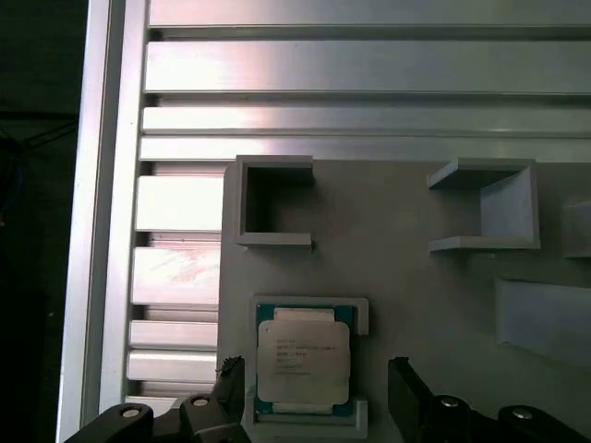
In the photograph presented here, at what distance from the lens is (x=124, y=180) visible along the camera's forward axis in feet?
0.673

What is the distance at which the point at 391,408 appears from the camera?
5.35 inches

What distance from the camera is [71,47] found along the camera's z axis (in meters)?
1.123

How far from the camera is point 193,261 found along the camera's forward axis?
0.200 metres

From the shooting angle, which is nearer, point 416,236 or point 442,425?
point 442,425

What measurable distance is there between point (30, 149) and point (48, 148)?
0.101m

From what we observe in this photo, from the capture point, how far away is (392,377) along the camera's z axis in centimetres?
13.5

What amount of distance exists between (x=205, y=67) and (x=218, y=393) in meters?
0.174

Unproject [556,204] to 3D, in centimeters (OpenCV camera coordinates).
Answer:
(13.6, -1.1, 18.8)

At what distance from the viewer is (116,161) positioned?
8.12 inches

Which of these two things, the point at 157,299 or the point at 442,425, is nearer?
the point at 442,425

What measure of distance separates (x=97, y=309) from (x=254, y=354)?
94 mm

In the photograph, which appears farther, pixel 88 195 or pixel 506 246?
pixel 88 195

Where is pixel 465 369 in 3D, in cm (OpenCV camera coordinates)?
(8.6, 7.2, 18.2)

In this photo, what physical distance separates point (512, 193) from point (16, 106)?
4.569ft

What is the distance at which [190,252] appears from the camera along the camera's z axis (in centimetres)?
20.0

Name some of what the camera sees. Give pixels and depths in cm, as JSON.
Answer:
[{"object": "cpu", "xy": [304, 354], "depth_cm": 16.9}, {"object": "grey fixture plate", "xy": [416, 278], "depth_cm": 18.7}]

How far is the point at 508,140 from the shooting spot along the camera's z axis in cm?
19.9
